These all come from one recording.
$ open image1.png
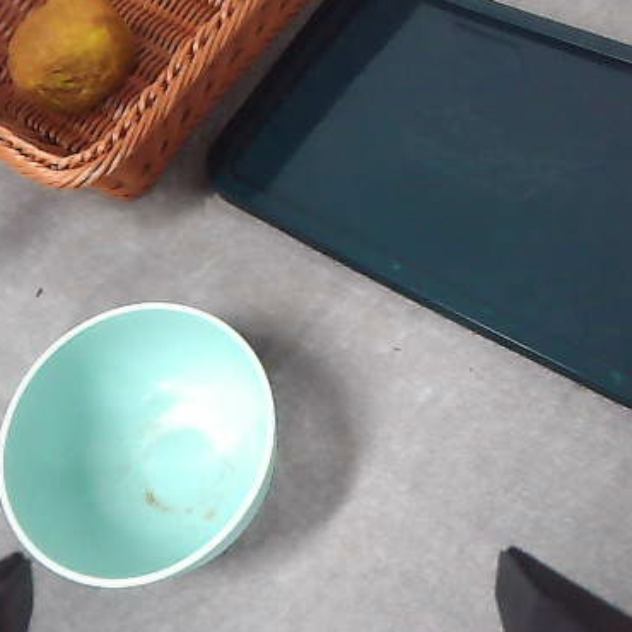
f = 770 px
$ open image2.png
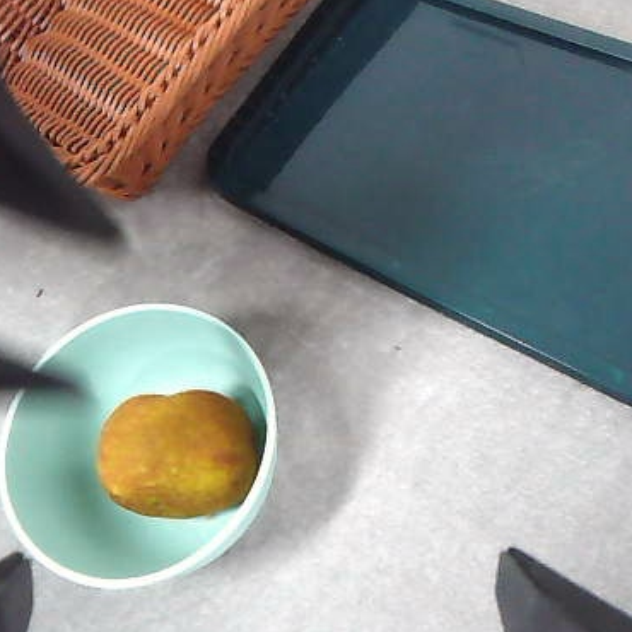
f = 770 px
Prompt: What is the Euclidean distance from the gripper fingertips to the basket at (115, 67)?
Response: 40.5 cm

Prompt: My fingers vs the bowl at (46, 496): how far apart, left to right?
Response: 9.1 cm left

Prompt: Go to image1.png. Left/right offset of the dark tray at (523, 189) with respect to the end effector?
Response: 12.2 cm right

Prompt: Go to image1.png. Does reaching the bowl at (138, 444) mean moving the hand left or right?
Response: left

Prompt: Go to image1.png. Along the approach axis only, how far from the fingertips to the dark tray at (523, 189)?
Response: 27.2 cm

